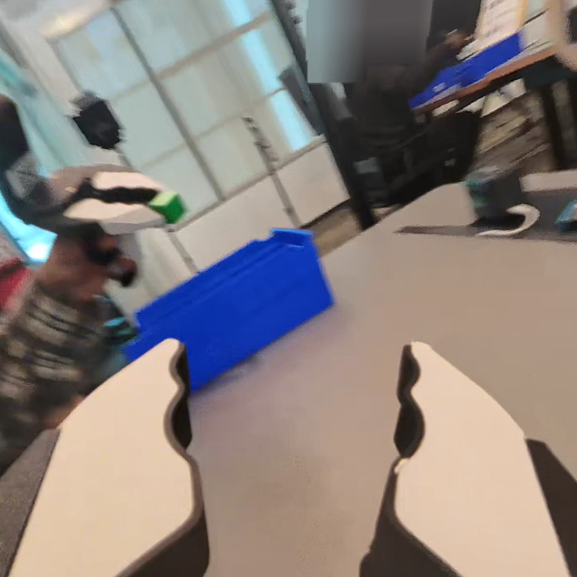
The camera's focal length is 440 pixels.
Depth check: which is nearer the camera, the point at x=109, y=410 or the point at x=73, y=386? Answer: The point at x=109, y=410.
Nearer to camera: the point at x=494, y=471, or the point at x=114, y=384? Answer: The point at x=494, y=471.
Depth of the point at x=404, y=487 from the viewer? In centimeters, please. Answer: 7 cm.
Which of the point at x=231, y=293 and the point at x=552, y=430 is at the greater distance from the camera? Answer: The point at x=231, y=293.
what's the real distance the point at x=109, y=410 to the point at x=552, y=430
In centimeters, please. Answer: 26 cm.
